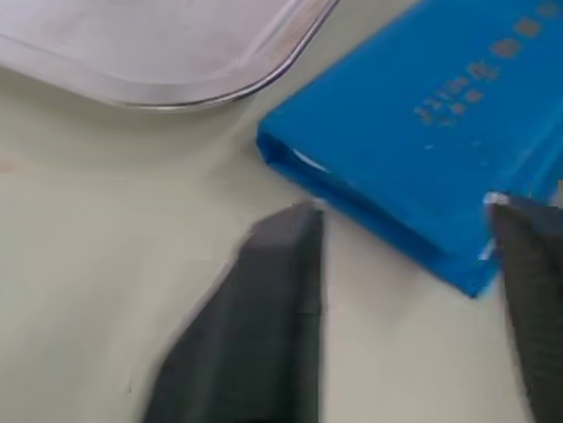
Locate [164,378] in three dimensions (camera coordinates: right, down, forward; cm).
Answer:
(-1.2, 1.7, 7.2)

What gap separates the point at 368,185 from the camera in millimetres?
197

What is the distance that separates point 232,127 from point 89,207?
0.056 m

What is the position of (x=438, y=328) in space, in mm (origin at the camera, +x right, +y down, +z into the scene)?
(45, 33, 186)

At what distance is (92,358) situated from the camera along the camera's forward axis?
0.185 m

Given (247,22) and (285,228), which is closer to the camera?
(285,228)

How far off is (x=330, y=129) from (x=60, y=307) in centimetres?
9.6

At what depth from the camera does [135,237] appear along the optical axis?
0.682ft

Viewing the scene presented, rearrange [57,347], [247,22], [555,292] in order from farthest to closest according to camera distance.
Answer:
1. [247,22]
2. [57,347]
3. [555,292]

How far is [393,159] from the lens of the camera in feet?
0.664

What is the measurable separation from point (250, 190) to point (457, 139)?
0.069 meters

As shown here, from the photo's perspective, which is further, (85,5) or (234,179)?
(85,5)

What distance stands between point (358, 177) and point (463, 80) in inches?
2.33

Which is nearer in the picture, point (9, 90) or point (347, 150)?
point (347, 150)

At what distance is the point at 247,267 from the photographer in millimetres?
79

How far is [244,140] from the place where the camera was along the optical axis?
9.14 inches

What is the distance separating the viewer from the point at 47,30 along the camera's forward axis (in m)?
0.275

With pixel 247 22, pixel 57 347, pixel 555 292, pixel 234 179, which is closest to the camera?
pixel 555 292

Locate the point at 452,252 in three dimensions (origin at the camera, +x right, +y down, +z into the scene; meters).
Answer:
(0.048, 0.011, 0.182)

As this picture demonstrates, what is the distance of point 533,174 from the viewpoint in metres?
0.198

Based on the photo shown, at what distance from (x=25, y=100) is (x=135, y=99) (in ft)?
0.161

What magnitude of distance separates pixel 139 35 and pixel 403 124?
0.406 feet

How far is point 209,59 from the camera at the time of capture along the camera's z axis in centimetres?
26.2
